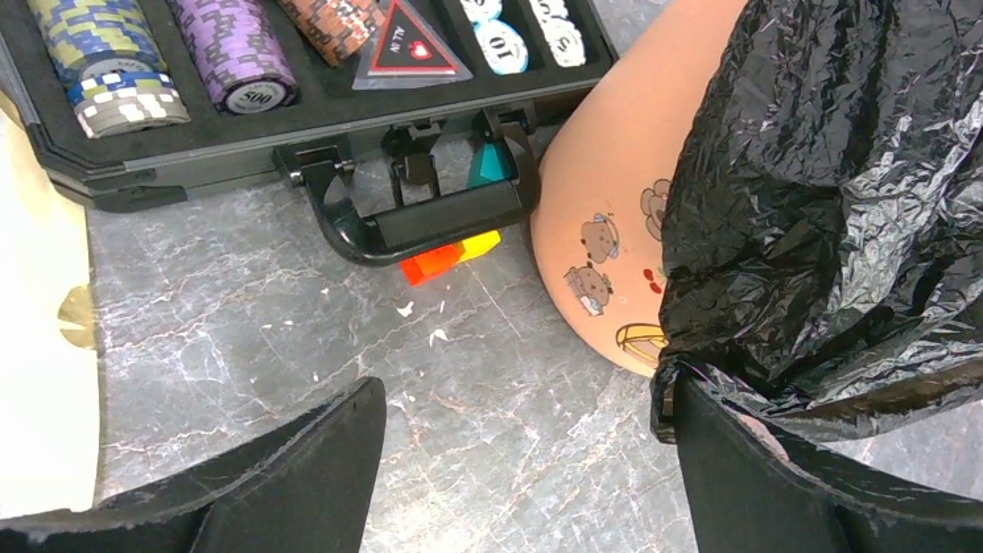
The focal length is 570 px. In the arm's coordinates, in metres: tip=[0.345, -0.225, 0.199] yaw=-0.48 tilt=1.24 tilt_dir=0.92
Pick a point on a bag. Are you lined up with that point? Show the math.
Bag: pixel (876, 197)
Going straight down, the gripper lands at: (371, 449)
Gap right in the picture ≈ 0.063 m
Gap up in the picture ≈ 0.041 m
Picture right, in the arm's axes = (cos(yaw), sin(yaw)) = (cos(-0.48), sin(-0.48)) = (0.887, -0.462)
Picture up, in the arm's axes = (-sin(yaw), cos(yaw)) = (0.462, 0.887)
Move = gap right × picture right + gap up × picture up = 0.063 × (0.887, -0.462) + 0.041 × (0.462, 0.887) = (0.075, 0.007) m
Target = tip + move = (0.345, -0.225) + (0.075, 0.007) = (0.420, -0.218) m
Distance to move = √(0.075² + 0.007²) = 0.075 m
Lined up (within 0.02 m)? 0.075 ≥ 0.02, so no
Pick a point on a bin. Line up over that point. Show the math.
Bin: pixel (601, 170)
Going straight down, the gripper lands at: (371, 449)
Gap right in the picture ≈ 0.082 m
Gap up in the picture ≈ 0.134 m
Picture right, in the arm's axes = (cos(yaw), sin(yaw)) = (cos(-0.48), sin(-0.48)) = (0.887, -0.462)
Picture up, in the arm's axes = (-sin(yaw), cos(yaw)) = (0.462, 0.887)
Move = gap right × picture right + gap up × picture up = 0.082 × (0.887, -0.462) + 0.134 × (0.462, 0.887) = (0.135, 0.081) m
Target = tip + move = (0.345, -0.225) + (0.135, 0.081) = (0.480, -0.144) m
Distance to move = √(0.135² + 0.081²) = 0.157 m
Already lined up (within 0.02 m)? 0.157 ≥ 0.02, so no
